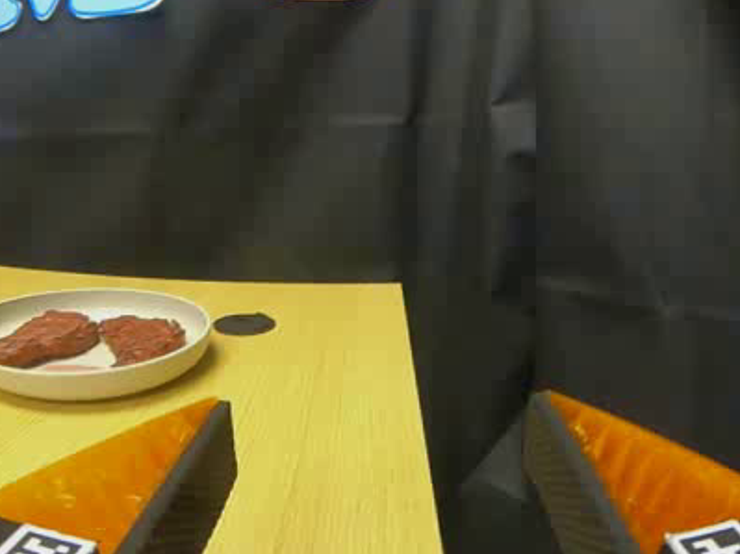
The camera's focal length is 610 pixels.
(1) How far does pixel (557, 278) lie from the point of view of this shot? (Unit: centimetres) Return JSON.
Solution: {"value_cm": 74.7}
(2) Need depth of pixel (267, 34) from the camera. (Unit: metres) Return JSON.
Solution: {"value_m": 0.686}
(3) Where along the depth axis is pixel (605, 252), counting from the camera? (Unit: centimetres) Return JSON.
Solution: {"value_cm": 69.9}
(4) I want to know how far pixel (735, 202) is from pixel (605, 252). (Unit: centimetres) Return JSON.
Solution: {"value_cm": 17.3}
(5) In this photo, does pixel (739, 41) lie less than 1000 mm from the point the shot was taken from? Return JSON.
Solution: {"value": true}
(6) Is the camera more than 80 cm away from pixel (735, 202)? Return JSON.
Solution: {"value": false}
